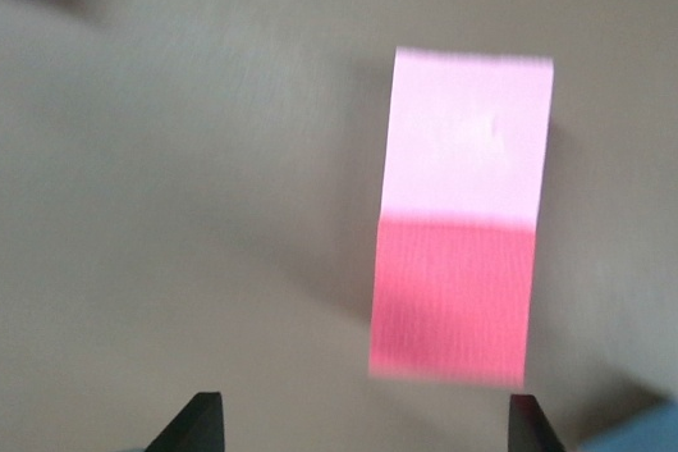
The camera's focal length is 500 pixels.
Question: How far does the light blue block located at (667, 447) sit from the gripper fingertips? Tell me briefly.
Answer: Roughly 14.9 centimeters.

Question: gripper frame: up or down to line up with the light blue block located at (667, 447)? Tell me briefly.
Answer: The gripper should go down.

